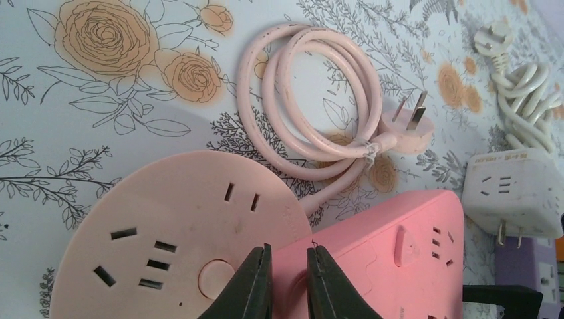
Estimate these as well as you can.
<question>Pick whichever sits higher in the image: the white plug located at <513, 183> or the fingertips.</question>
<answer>In the image, the white plug located at <513, 183> appears higher than the fingertips.</answer>
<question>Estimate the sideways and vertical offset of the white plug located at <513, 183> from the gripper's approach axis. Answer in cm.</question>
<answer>It's 18.1 cm right and 4.3 cm down.</answer>
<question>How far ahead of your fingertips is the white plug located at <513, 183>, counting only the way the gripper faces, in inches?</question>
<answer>I'd say 5.1 in.</answer>
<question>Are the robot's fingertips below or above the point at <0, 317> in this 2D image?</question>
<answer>In the 2D image, the robot's fingertips are above the point at <0, 317>.</answer>
